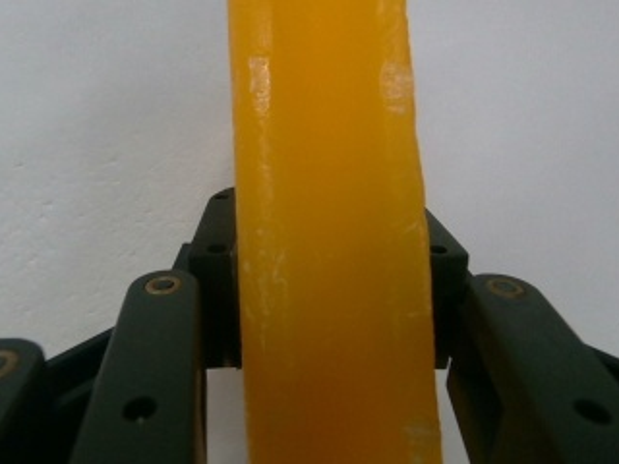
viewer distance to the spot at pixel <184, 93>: 131 mm
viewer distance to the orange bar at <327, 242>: 73 mm
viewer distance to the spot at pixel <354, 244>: 73 mm
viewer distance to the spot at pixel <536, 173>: 140 mm
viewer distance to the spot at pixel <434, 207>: 135 mm
